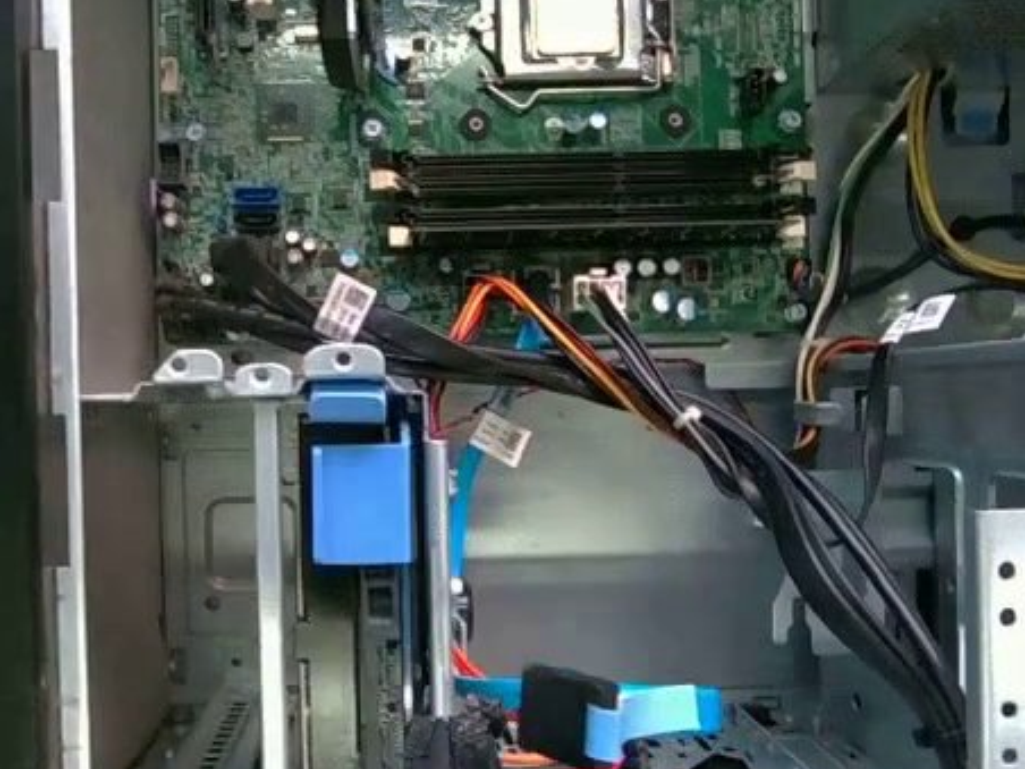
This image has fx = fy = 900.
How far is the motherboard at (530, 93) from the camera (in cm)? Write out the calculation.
Actual size ~ 24.7 cm
Endpoints: (157, 93), (808, 93)
Size in the image = 808 - 157 = 651 px
Depth = focal length * actual size / size in the image = 900 * 24.7 / 651 = 34.1 cm
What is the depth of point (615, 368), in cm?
29.6
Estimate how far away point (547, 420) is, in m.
0.357
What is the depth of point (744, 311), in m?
0.340
